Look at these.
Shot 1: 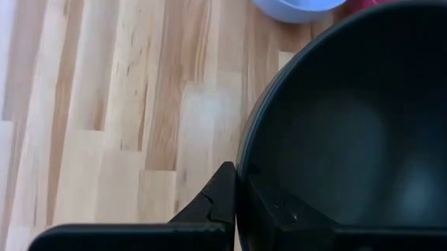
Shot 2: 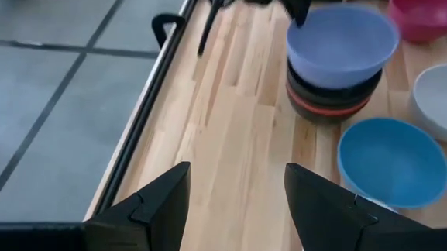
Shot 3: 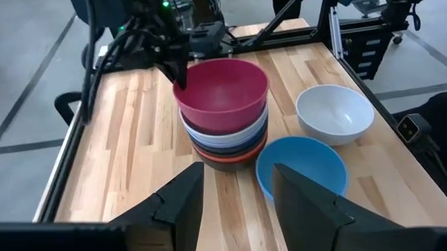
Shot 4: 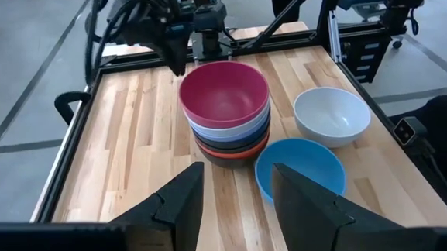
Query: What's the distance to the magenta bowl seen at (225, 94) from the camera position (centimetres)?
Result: Roughly 47.7 cm.
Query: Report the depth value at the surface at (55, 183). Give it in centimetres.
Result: It's 52.1 cm away.
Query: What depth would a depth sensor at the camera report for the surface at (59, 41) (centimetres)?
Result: Looks like 307.3 cm.
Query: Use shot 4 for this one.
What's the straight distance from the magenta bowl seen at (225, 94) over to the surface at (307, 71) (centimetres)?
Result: Somewhere around 39.1 cm.
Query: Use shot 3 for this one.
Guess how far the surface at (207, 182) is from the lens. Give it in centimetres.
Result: Close to 50.7 cm.
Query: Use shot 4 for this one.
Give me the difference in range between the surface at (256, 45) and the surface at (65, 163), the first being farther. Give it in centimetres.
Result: My estimate is 27.2 cm.
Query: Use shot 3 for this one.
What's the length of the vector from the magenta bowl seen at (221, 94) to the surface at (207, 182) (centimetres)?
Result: About 18.0 cm, straight-line.
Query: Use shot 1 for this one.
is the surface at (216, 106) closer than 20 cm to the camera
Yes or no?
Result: No.
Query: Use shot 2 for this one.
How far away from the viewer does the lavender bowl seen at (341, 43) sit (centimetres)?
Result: Looks like 40.4 cm.
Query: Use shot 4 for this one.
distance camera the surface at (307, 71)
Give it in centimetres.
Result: The surface at (307, 71) sits about 76.0 cm away.
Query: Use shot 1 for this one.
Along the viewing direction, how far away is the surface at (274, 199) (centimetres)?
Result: It's about 7.1 cm away.
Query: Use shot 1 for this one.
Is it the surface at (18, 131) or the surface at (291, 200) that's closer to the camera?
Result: I'd say the surface at (291, 200).
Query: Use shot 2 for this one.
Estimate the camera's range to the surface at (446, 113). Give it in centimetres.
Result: Roughly 46.9 cm from the viewpoint.
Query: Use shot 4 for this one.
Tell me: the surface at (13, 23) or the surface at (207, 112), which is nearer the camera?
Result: It looks like the surface at (207, 112) is nearer.
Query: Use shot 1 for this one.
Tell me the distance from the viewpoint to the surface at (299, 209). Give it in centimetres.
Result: The camera is 6.5 cm from the surface at (299, 209).
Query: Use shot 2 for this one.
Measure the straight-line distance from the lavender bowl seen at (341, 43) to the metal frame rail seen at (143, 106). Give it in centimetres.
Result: My estimate is 42.0 cm.
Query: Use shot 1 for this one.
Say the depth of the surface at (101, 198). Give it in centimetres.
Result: Its depth is about 29.1 cm.
